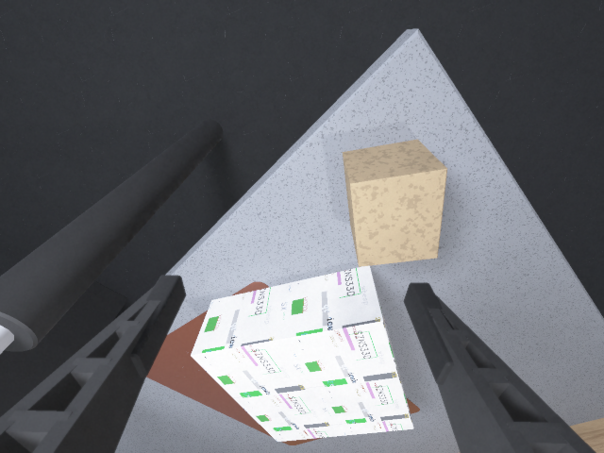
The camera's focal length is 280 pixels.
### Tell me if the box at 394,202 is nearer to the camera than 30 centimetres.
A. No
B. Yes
B

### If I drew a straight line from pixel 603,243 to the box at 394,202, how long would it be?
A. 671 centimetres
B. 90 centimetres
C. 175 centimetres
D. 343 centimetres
C

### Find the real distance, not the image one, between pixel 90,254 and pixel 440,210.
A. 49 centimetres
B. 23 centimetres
A

